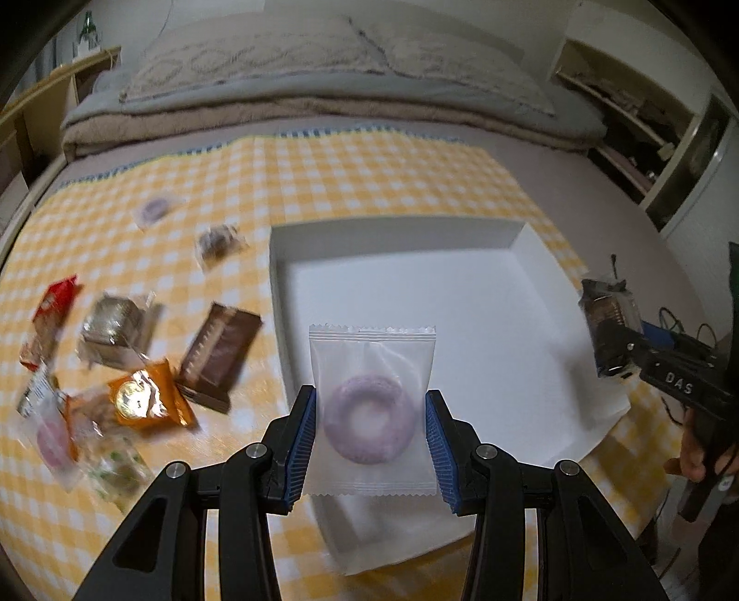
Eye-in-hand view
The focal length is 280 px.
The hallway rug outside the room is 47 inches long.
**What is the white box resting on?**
The checked cloth

**depth from camera for the brown chocolate packet located at 217,356
(in cm) Roughly is fine. Format: JSON**
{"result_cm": 20}

**Between the point at 397,408 and the orange packet located at 148,398, how far is it? (in cm) Roughly is fine. Format: JSON**
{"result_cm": 17}

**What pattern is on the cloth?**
Yellow and white checks

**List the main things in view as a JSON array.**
["white box", "checked cloth", "wrapped snacks", "gripper jaws", "bed", "pillows", "shelves", "hand-held device"]

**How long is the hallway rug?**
47 inches

